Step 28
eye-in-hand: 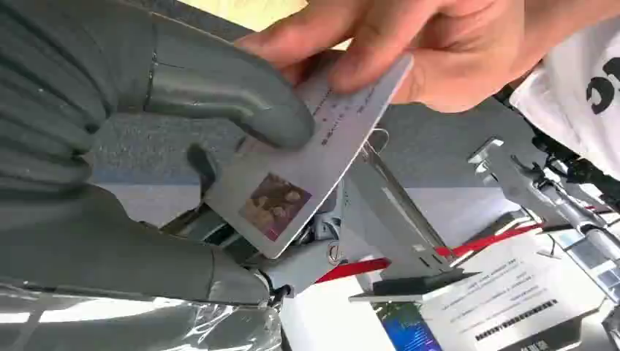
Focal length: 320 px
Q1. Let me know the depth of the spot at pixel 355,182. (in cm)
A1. 137

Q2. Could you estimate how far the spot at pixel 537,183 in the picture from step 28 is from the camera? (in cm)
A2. 175

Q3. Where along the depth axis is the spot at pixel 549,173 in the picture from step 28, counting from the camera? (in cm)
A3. 174

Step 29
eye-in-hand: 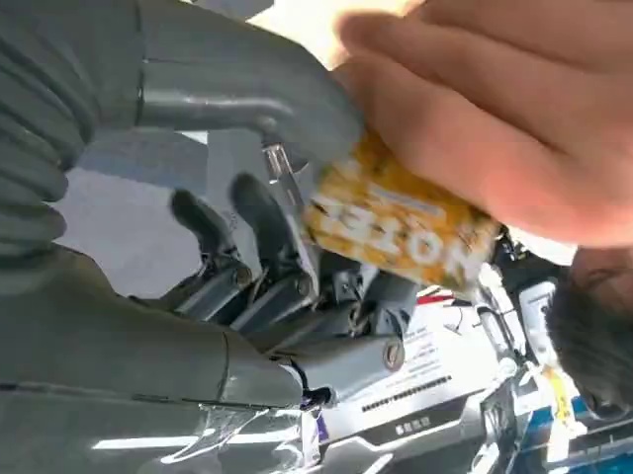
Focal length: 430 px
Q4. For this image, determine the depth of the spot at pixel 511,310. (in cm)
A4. 191

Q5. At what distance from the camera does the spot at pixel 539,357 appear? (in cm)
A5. 171

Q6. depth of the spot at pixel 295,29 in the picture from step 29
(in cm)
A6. 50

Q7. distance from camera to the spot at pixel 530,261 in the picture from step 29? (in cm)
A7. 178

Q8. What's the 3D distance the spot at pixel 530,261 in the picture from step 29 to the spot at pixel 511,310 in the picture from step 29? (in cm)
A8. 27

